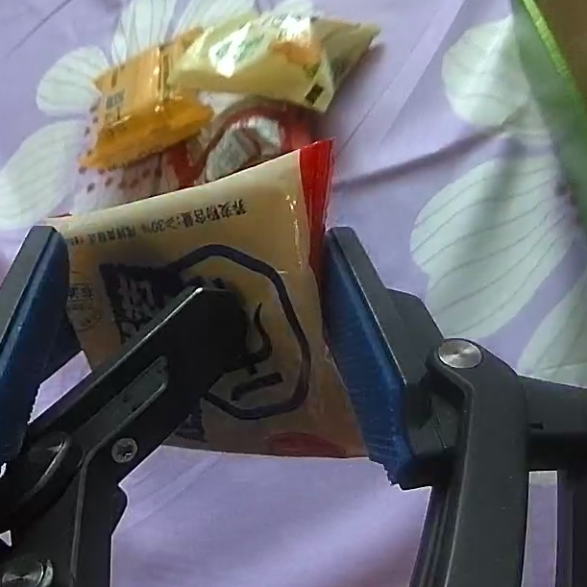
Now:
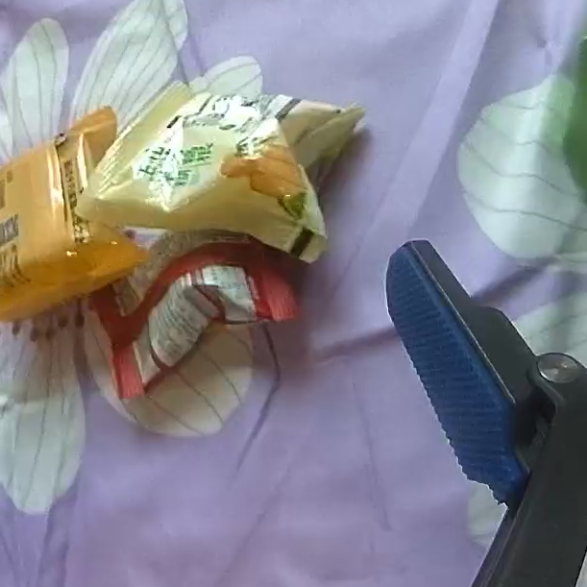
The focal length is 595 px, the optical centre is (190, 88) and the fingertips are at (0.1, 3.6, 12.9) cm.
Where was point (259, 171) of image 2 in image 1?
[292, 48]
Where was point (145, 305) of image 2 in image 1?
[206, 152]
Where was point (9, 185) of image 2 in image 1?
[120, 73]
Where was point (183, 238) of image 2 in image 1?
[239, 104]
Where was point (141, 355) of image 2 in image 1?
[199, 185]
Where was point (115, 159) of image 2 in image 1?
[199, 47]
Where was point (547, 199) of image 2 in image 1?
[502, 88]
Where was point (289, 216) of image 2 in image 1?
[309, 78]
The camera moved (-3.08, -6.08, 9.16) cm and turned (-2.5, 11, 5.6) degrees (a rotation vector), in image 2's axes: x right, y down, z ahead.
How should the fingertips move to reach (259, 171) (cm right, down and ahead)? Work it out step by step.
In image 1: (292, 48)
Lens distortion: small
Corrected for the turn = (292, 48) rotated by (2.5, -11, -5.6) degrees = (172, 18)
Disparity in y = 18 − 171 = -153 px
Pixels from centre = 18 − 88 = -70 px
Depth = (focal length × move down − pixels from centre × move ahead) ÷ disparity = (595 × (-6.08) − (-70) × 9.16) ÷ (-153) = (-3617.6 − (-641.2)) ÷ (-153) = -2976.4 ÷ (-153) = 19.5 cm
Right of the camera = (x − centre x) × depth ÷ focal length = (259 − 190) × 19.5 ÷ 595 = 2.3 cm
Down from the camera = (y − centre y) × depth ÷ focal length = (171 − 88) × 19.5 ÷ 595 = 2.7 cm
Offset = (right, down, depth) − fingertips = (2.3, 2.7, 19.5) − (0.1, 3.6, 12.9) = (2.2, -0.9, 6.6) cm
Between the fingers? no
